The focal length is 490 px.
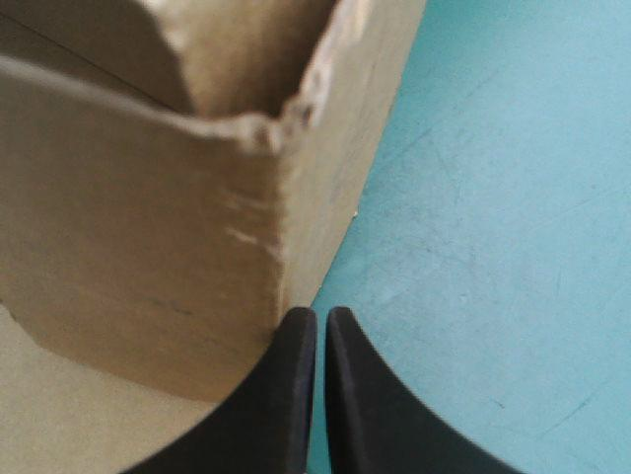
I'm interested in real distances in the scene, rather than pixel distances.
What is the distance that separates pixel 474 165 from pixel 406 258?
0.063m

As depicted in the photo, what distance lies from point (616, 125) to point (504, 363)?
0.143 meters

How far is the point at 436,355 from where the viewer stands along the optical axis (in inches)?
9.05

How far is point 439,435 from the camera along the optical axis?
0.069 metres

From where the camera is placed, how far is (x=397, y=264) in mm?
243

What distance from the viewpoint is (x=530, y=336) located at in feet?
0.762

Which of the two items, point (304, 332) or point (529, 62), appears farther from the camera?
point (529, 62)

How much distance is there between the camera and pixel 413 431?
7.0cm

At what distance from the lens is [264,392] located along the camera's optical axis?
81 millimetres

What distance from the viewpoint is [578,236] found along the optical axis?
0.247 metres

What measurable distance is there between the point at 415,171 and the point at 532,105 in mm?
76

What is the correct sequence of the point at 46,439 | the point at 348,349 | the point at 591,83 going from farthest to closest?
the point at 591,83 → the point at 46,439 → the point at 348,349

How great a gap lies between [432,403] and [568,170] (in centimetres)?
13.9

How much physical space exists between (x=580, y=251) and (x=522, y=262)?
0.098 feet

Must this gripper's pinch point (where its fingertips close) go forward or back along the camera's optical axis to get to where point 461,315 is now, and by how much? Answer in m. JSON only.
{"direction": "forward", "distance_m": 0.113}

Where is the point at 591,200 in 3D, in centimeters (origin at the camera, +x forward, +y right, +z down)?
(25.2, 14.2, -0.7)

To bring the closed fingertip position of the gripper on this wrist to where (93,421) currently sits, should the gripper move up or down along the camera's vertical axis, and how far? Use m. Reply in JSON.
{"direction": "down", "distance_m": 0.061}

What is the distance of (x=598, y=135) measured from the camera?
0.861 ft

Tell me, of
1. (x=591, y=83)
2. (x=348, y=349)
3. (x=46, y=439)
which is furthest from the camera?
(x=591, y=83)

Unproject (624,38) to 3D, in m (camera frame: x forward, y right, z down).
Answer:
(0.279, 0.176, -0.100)

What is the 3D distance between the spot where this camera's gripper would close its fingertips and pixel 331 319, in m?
0.015

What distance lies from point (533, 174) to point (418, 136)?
0.205 ft

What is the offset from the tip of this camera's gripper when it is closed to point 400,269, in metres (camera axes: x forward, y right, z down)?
(0.120, 0.041, -0.005)

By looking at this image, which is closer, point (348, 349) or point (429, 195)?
point (348, 349)

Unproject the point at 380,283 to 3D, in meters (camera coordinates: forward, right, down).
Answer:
(0.240, 0.032, 0.034)

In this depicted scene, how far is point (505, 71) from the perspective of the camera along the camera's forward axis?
274mm

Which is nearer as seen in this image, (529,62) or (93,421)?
(93,421)
